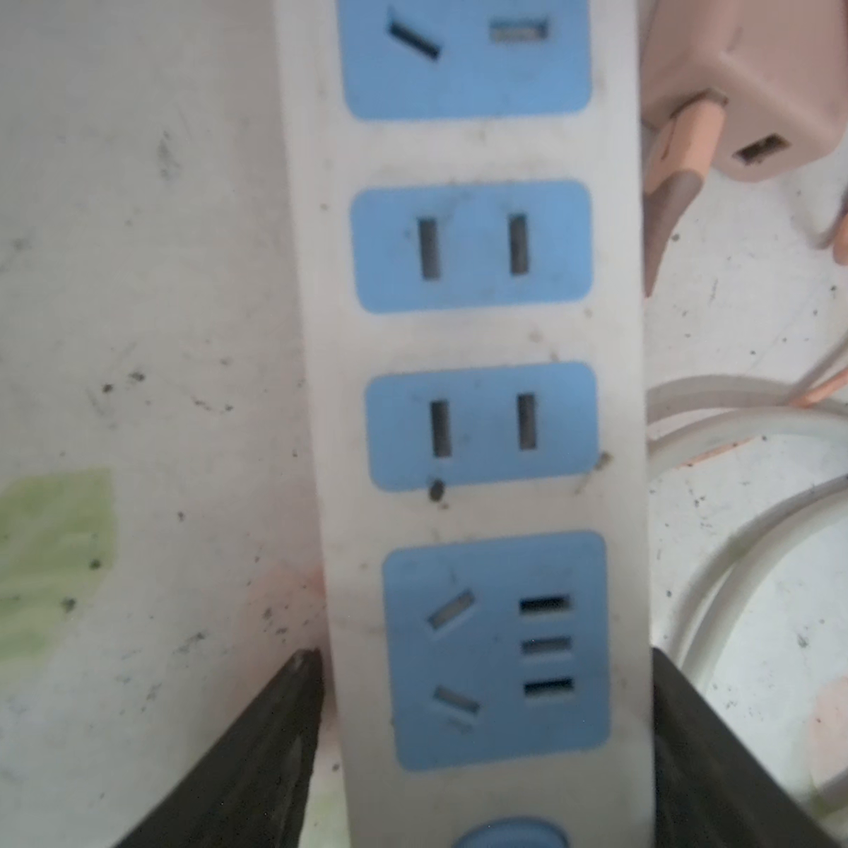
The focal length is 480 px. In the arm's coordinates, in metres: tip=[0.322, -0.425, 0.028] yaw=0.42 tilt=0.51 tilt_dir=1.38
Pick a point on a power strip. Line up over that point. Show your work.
Power strip: at (460, 113)
Spot straight below the gripper: (456, 647)
Offset right in the image ≈ -0.009 m
Offset up in the image ≈ 0.090 m
Image right, in the arm's axes = (cos(yaw), sin(yaw)) = (cos(0.42), sin(0.42)) = (0.913, 0.408)
Image up, in the arm's axes = (-sin(yaw), cos(yaw)) = (-0.408, 0.913)
Move = offset right · image right + offset up · image up = -0.009 · (0.913, 0.408) + 0.090 · (-0.408, 0.913) = (-0.045, 0.078) m
New position = tip + move = (0.322, -0.425) + (-0.045, 0.078) = (0.277, -0.347) m
Length of the move = √((-0.045)² + 0.078²) = 0.090 m
Already lined up (within 0.02 m)? 0.090 ≥ 0.02, so no
